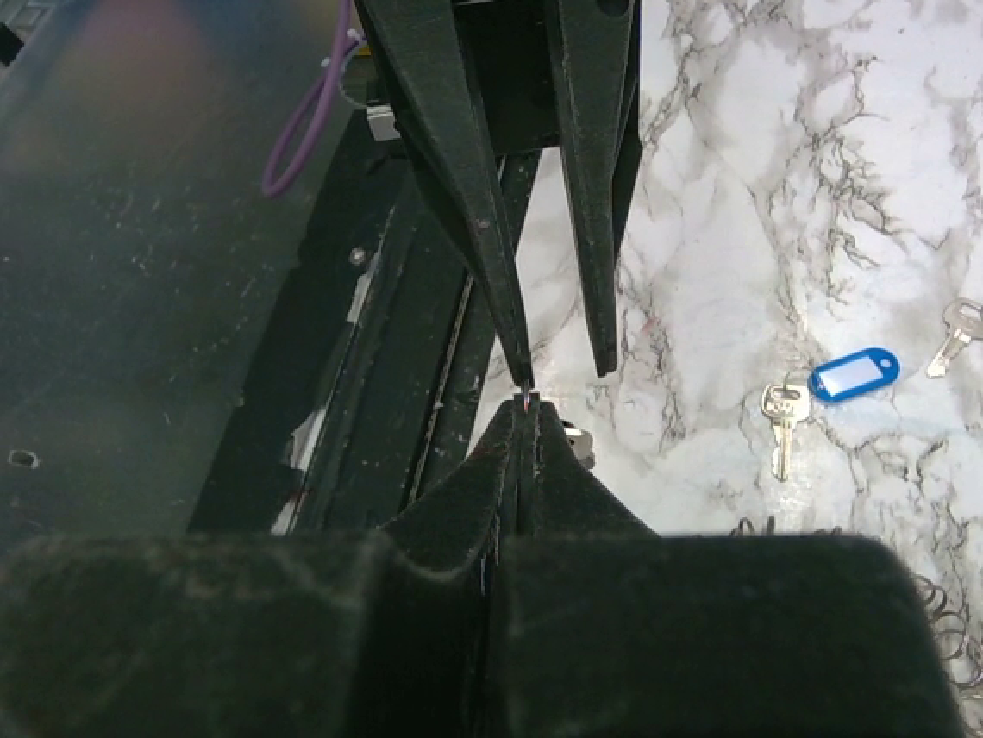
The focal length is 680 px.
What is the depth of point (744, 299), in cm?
39.5
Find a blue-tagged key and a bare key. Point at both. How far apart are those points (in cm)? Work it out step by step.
Blue-tagged key: at (871, 368), depth ≈ 35.9 cm
Bare key: at (787, 406), depth ≈ 36.0 cm
Offset in the image plane ≈ 4.9 cm
Depth offset = 36.0 − 35.9 = 0.1 cm
Distance = √(offset in the image plane² + depth offset²) = √(4.9² + 0.1²) = 4.9 cm
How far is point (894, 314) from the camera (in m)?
0.374
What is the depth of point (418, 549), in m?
0.074
